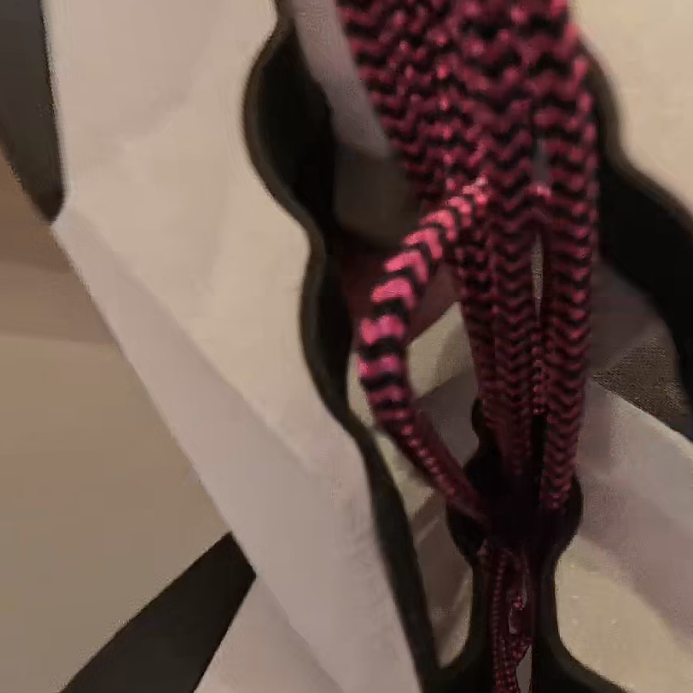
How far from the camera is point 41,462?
0.29 m

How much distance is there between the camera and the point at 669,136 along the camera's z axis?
72mm

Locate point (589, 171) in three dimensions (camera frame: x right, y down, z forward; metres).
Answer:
(0.022, -0.015, 0.059)

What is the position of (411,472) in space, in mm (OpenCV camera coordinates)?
(10, 17, 91)

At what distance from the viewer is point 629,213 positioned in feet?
0.24

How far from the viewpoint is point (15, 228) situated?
0.35 metres

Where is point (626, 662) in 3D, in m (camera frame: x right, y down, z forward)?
(0.028, 0.032, 0.062)

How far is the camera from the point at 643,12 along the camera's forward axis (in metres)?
0.08

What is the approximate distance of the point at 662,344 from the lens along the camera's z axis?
1.163ft

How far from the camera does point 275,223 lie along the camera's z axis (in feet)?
0.24

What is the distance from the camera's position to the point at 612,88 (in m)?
0.08

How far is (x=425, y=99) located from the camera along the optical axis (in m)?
0.07
